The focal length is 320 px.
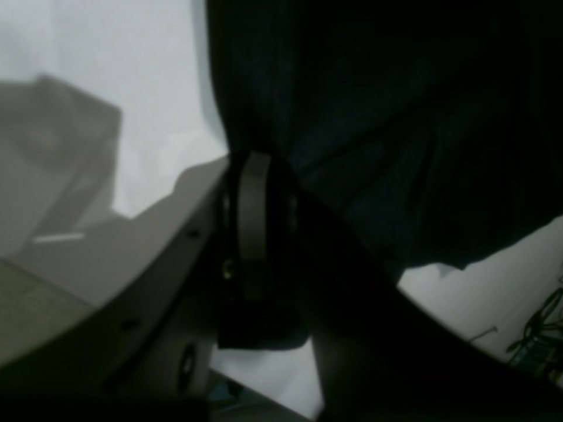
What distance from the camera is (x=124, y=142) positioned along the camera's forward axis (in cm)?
10.4

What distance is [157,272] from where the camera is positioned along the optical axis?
2.59 inches

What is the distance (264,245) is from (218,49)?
6.5 cm

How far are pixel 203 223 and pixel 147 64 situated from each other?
5.5 centimetres

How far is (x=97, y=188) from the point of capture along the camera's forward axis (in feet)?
0.347

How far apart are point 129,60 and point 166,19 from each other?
0.016 m

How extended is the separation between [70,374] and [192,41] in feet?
0.313

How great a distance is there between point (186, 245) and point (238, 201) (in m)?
0.021

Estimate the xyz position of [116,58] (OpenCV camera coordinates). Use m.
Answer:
(-0.049, -0.045, 0.092)

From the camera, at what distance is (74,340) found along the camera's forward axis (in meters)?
0.049

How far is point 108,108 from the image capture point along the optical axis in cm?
9.7

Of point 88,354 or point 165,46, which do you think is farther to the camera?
point 165,46

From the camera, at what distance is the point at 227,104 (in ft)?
0.359

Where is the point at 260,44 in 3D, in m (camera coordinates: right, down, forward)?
(-0.007, -0.055, 0.106)

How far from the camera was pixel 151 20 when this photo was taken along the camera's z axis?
92 millimetres

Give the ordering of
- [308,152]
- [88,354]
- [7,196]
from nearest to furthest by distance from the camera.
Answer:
1. [88,354]
2. [7,196]
3. [308,152]

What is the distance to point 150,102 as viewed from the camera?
0.102 meters

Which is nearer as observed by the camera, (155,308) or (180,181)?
(155,308)

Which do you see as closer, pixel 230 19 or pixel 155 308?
pixel 155 308

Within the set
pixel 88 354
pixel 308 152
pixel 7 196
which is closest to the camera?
pixel 88 354

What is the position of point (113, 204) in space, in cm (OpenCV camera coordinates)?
(-6.0, -0.2, 11.1)

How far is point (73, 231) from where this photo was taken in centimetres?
10.8
